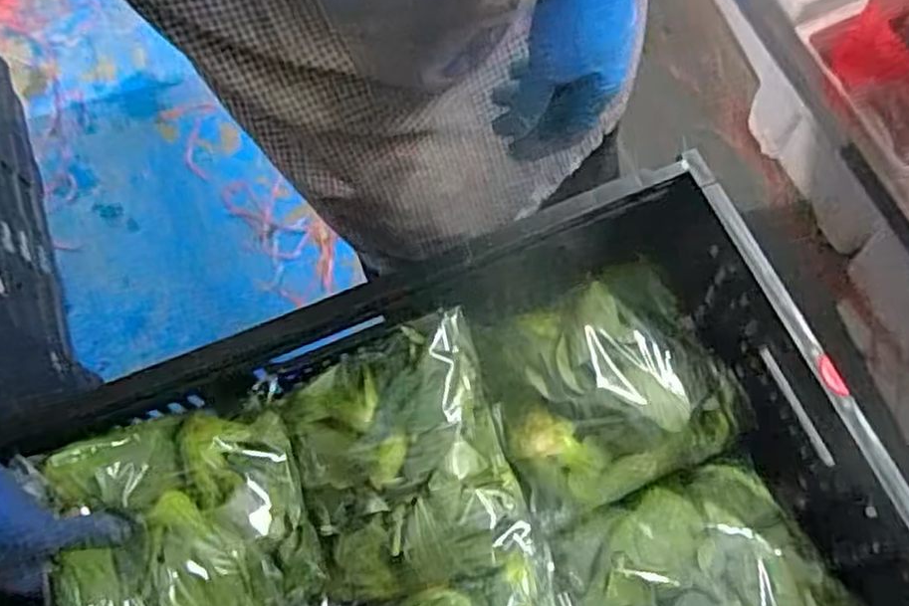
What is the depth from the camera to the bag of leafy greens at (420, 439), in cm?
59.1
